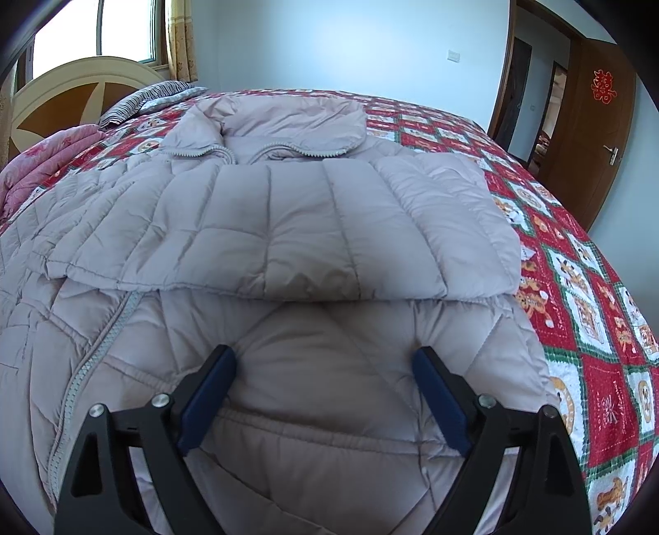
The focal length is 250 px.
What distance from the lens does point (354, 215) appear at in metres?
0.151

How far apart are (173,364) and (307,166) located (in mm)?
186

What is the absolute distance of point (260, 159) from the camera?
25.0 cm

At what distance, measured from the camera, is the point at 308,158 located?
0.796 feet

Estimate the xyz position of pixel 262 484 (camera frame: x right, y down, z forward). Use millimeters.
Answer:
(-22, 73, 67)

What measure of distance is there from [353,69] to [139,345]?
2.217 m

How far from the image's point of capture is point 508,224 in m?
0.138

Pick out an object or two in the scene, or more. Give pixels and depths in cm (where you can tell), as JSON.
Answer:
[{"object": "padded jacket", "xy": [288, 214], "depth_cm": 15.5}, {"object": "headboard", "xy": [62, 91]}, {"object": "bed", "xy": [577, 264]}]

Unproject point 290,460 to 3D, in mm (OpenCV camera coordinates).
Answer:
(-11, 64, 73)

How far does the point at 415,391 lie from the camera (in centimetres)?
9.4

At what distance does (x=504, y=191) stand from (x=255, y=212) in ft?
1.156

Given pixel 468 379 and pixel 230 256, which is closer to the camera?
pixel 468 379

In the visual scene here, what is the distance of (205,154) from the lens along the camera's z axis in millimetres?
254

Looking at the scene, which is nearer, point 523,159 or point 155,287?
point 155,287

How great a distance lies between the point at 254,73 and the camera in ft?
5.230

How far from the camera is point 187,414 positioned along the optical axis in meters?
0.061

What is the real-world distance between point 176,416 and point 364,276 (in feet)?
0.326
